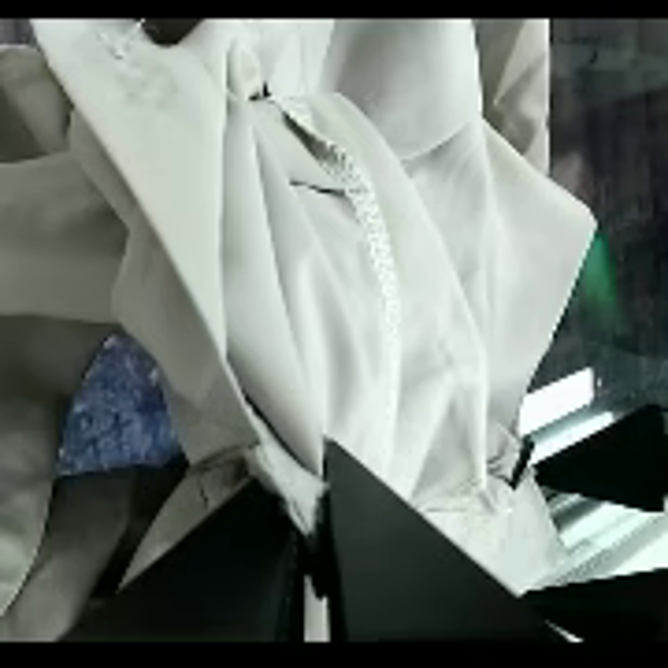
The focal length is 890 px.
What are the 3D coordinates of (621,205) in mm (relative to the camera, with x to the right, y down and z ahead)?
(165, -74, 522)

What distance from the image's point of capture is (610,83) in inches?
19.34

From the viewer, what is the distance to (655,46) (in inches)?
20.23

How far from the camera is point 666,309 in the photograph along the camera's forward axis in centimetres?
58.5

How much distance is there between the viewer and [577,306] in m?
0.514

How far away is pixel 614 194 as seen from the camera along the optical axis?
1.687ft

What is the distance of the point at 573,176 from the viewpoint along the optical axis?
48.4 cm

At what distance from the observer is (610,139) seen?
50.1cm

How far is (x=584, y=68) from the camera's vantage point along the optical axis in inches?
18.58

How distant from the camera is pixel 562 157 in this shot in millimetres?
474
